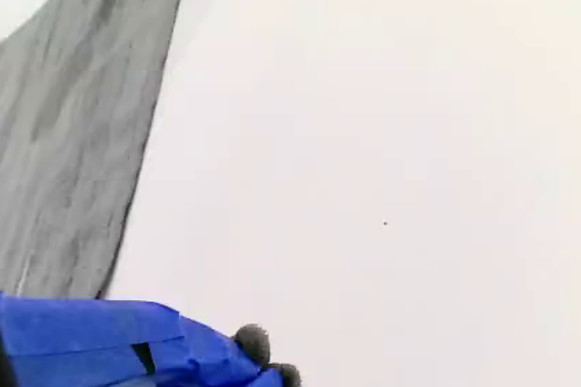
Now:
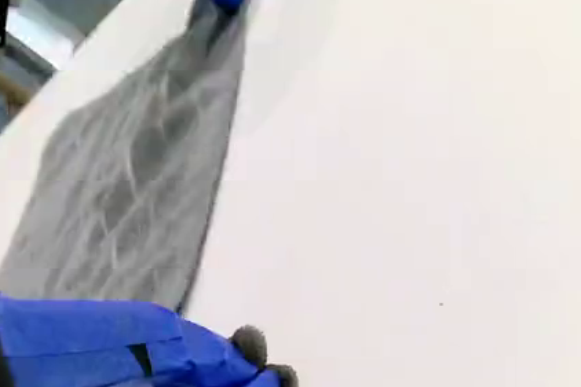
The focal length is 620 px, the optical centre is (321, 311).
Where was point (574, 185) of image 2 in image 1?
[523, 77]
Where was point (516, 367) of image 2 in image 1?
[460, 287]
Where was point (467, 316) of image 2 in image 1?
[407, 235]
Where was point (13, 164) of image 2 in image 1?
out of view
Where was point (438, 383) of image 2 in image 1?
[376, 312]
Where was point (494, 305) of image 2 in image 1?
[436, 220]
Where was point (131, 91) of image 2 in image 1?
[59, 23]
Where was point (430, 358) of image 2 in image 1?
[368, 285]
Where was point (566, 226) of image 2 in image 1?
[513, 125]
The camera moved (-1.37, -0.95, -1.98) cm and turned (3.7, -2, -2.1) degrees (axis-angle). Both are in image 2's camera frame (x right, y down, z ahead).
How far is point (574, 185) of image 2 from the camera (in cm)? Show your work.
In image 1: (523, 77)
Lens distortion: small
With the camera's turn undone = (523, 77) rotated by (-3.7, 2, 2.1) degrees = (550, 127)
Shift in y = 127 - 185 = -58 px
Pixels from centre = 127 - 311 = -184 px
Depth = (focal length · move down - pixels from centre · move ahead) / shift = (620 · (-0.95) - (-184) · (-1.98)) / (-58) = (-589 - 364.32) / (-58) = -953.32 / (-58) = 16.4 cm
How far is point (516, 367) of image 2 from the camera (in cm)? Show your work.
In image 1: (460, 287)
Lens distortion: small
With the camera's turn undone = (460, 287) rotated by (-3.7, 2, 2.1) degrees = (483, 333)
Shift in y = 333 - 367 = -34 px
Pixels from centre = 333 - 311 = 22 px
Depth = (focal length · move down - pixels from centre · move ahead) / shift = (620 · (-0.95) - 22 · (-1.98)) / (-34) = (-589 - (-43.56)) / (-34) = -545.44 / (-34) = 16.0 cm
